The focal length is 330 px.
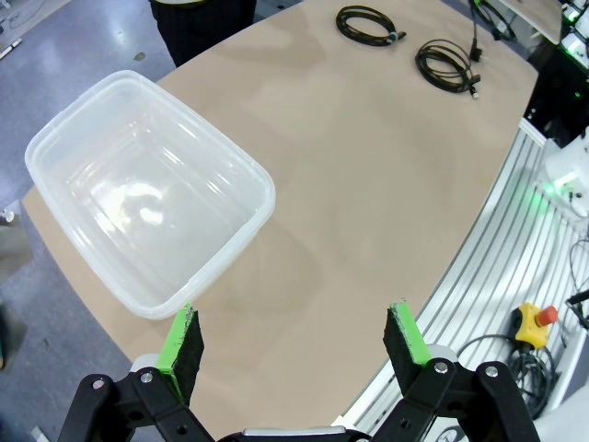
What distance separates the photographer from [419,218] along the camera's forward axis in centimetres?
49.9

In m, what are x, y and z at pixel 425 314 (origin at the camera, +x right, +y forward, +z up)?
(0.255, 0.591, -0.166)

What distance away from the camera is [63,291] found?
48.66 inches

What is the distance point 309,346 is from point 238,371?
0.096m

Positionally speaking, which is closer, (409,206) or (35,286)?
(409,206)

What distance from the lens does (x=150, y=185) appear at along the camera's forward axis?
18.56 inches

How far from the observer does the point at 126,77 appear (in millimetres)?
413

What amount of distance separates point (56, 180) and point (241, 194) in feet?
0.975

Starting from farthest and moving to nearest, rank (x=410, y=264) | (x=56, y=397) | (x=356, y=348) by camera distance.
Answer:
(x=56, y=397) > (x=410, y=264) > (x=356, y=348)

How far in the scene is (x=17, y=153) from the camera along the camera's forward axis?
4.787ft

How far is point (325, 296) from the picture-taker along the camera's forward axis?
44.0 centimetres

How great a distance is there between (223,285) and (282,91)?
360mm

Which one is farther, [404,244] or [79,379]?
[79,379]

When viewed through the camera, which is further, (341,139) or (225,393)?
(341,139)

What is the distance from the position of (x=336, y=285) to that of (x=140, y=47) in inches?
85.12

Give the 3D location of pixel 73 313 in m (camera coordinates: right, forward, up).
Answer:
(-0.963, 1.206, -0.376)

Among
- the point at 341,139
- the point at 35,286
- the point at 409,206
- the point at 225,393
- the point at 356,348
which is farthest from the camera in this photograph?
the point at 35,286

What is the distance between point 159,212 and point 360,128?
1.175 ft

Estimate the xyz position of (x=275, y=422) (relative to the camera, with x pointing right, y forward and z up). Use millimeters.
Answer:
(-22, 370, -244)

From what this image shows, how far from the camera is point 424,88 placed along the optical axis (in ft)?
2.030

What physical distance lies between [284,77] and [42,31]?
9.261ft

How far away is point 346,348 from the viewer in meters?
0.416

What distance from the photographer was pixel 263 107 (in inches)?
21.69
